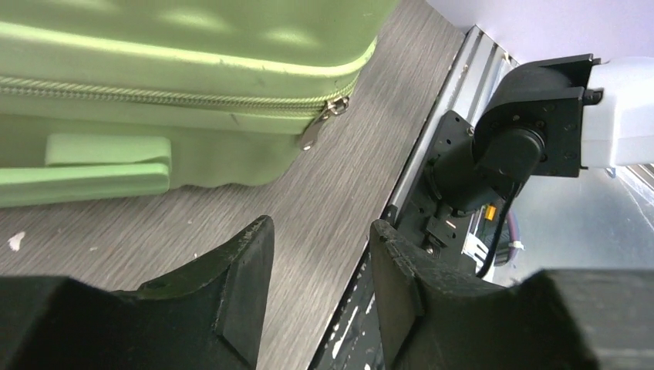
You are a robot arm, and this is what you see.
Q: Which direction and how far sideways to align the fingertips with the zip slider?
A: Close to 7 mm to the right.
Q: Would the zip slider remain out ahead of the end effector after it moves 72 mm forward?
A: No.
